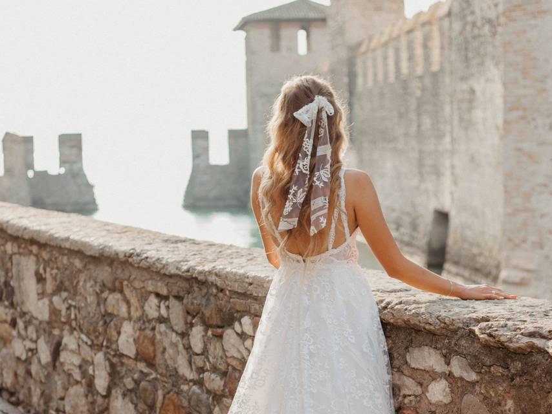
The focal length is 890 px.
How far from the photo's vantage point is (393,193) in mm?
19053

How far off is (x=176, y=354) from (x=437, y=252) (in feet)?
45.5

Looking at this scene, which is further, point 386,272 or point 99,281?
point 99,281

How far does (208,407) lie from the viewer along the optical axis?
2.99 meters

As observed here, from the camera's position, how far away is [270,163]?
2402 mm

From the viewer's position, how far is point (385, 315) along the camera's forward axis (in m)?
2.36

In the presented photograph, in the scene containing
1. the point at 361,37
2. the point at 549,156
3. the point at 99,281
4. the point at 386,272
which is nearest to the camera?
the point at 386,272

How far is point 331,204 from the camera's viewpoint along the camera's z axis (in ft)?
7.64

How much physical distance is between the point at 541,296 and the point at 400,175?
7.12 m

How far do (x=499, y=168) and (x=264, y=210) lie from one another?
35.0 feet

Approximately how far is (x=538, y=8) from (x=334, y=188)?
9361mm

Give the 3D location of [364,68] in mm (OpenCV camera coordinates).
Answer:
(1999, -3139, 20314)

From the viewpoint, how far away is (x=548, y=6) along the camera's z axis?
10.7 meters

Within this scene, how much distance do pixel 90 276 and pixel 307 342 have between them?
63.5 inches

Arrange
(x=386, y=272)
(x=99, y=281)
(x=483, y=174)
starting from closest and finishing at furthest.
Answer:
1. (x=386, y=272)
2. (x=99, y=281)
3. (x=483, y=174)

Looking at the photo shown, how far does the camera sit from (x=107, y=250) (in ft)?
11.5

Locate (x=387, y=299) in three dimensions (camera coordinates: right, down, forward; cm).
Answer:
(30, 25, 241)

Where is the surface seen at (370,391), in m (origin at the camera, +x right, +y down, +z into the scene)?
(0.24, 0.46, 2.24)

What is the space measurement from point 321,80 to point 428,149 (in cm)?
1446

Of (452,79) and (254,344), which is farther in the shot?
(452,79)

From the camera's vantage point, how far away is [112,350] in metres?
3.53

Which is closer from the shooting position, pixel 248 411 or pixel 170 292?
pixel 248 411

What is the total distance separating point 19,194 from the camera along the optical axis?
30226 millimetres
